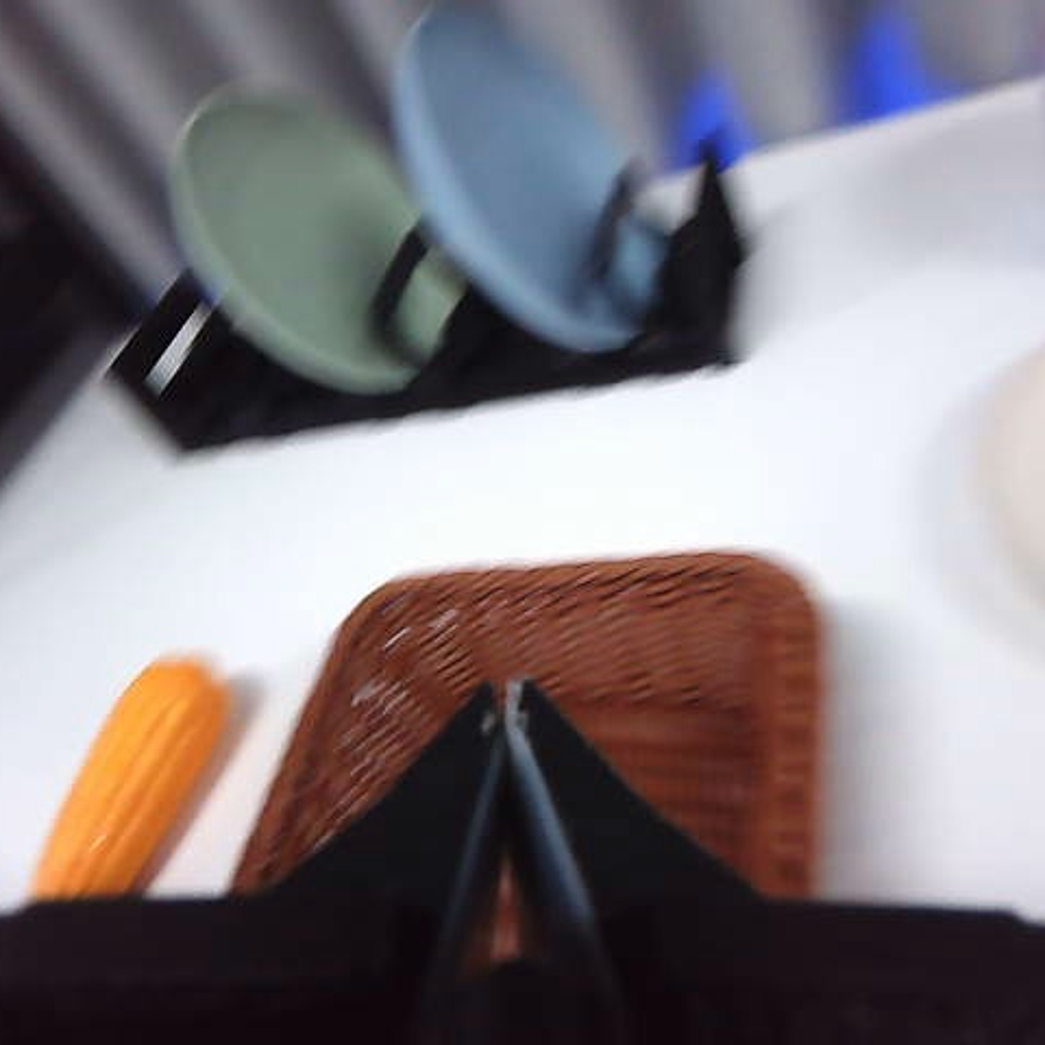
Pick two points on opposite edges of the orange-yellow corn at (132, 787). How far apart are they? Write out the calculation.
True size: about 4.7 cm
Endpoints: (85, 764), (181, 811)
Size in the image = sqrt((181 - 85)^2 + (811 - 764)^2) = 107 px
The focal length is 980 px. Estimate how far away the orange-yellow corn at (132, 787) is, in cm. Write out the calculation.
Depth = focal length * true size / size in the image = 980 * 4.7 / 107 = 43.0 cm
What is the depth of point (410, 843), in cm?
8.7
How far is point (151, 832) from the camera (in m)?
0.433
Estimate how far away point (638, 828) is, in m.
0.091
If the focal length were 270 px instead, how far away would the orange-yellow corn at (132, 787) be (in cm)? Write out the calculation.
Depth = focal length * true size / size in the image = 270 * 4.7 / 107 = 11.9 cm
